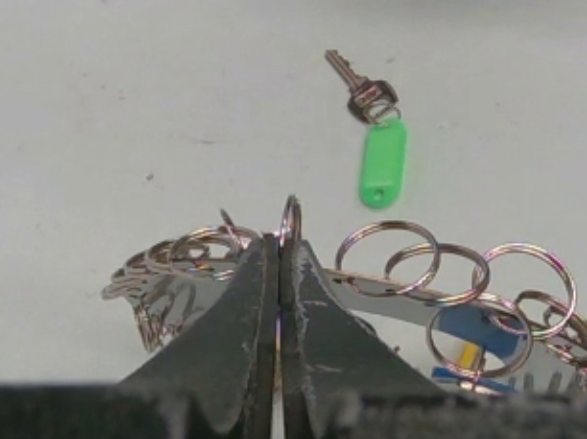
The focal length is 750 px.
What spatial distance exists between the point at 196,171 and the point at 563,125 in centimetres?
19.0

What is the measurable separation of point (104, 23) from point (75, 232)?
0.14 meters

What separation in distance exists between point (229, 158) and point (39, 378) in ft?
0.48

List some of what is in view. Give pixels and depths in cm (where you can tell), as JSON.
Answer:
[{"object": "green-headed key", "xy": [382, 163], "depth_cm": 37.6}, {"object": "keyring", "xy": [492, 298]}]

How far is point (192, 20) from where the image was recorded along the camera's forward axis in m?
0.45

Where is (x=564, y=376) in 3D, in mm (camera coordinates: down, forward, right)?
(43, 209, 74)

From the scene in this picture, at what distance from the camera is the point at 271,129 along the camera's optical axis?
0.40 m

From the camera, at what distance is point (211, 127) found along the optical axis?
411 millimetres

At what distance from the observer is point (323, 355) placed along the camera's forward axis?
0.294 feet

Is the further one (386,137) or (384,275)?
(386,137)

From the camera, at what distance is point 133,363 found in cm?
36.6

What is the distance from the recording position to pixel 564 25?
15.50 inches

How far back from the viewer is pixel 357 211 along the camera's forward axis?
0.37 metres

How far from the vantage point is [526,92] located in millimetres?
382

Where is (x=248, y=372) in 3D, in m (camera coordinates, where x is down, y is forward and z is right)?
(0.017, 0.085, -0.005)

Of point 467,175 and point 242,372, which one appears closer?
point 242,372

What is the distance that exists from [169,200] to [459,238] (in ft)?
0.50

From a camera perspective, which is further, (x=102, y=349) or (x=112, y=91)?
(x=112, y=91)
